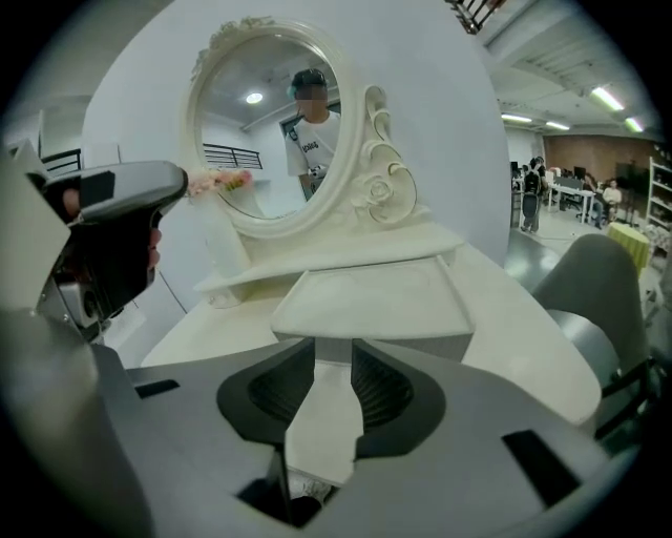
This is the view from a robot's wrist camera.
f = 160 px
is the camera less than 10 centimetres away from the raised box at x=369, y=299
no
